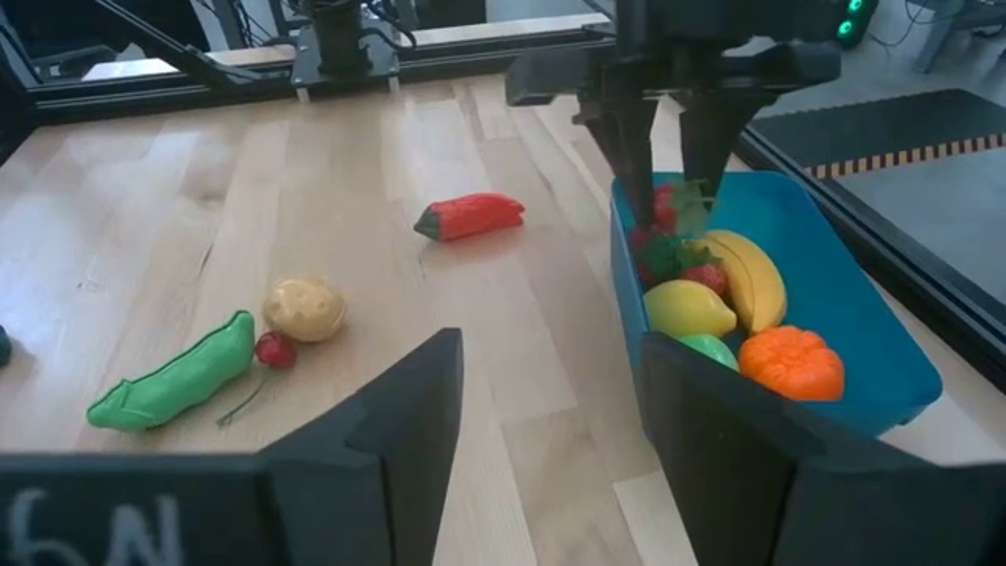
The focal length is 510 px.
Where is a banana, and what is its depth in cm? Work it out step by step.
Position in the image: (752, 274)
Endpoints: (730, 285), (772, 263)
Apparent span = √((772 - 730)² + (285 - 263)²) = 47 px
Physical span ≈ 3.0 cm
Depth = focal length · physical span / apparent span = 510 · 3.0 / 47 = 32.6 cm
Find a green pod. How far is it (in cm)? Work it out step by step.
Position in the image: (148, 400)
Endpoints: (167, 363), (192, 405)
Apparent span = √((192 - 167)² + (405 - 363)²) = 49 px
Physical span ≈ 2.8 cm
Depth = focal length · physical span / apparent span = 510 · 2.8 / 49 = 29.1 cm
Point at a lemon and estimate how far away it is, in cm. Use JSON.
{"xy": [689, 312], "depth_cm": 29.6}
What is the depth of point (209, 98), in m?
0.595
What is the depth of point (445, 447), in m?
0.096
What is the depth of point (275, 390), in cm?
30.8
